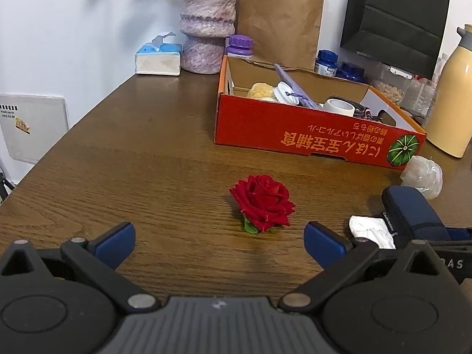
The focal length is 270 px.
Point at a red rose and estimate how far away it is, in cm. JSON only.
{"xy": [262, 198], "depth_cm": 22.5}
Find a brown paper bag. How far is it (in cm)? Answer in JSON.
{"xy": [279, 12], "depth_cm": 54.0}
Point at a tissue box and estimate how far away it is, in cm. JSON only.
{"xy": [151, 60], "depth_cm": 54.4}
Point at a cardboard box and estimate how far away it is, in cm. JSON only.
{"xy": [246, 123], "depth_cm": 32.2}
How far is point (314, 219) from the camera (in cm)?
24.9
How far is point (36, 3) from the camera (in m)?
0.596
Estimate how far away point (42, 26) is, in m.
0.644
